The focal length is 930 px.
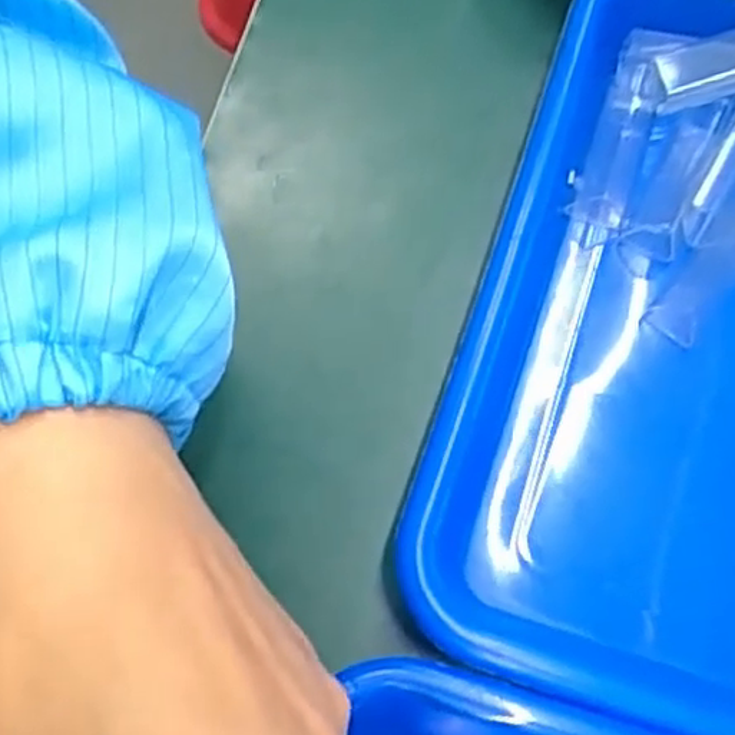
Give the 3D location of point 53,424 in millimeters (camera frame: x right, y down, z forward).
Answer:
(-58, 11, 172)

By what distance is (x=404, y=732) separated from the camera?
24.8cm

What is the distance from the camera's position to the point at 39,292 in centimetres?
17.7

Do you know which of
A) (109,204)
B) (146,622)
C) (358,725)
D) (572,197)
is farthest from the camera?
(572,197)

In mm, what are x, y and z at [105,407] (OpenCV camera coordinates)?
(-51, 8, 181)

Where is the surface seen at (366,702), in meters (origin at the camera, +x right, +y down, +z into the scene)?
(0.000, 0.090, 0.245)

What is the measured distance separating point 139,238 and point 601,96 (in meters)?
0.20

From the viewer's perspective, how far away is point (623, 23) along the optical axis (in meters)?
0.32

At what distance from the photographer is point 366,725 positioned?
0.25 metres

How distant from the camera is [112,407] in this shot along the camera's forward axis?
0.18 metres

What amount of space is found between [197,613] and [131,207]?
0.08 metres

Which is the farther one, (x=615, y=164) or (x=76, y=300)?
(x=615, y=164)

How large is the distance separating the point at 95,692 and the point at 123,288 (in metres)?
0.07

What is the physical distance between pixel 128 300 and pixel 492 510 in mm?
145

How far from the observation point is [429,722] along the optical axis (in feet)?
0.81

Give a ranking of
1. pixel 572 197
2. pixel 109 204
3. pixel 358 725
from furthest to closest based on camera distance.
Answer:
pixel 572 197, pixel 358 725, pixel 109 204

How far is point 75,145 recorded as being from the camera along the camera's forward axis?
19.7cm

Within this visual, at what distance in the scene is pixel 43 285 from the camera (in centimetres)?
17.7

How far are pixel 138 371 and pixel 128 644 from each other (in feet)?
0.18

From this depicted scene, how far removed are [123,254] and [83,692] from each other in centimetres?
8.2

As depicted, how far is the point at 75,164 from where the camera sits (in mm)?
196

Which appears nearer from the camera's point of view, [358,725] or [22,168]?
[22,168]

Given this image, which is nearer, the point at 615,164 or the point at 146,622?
the point at 146,622
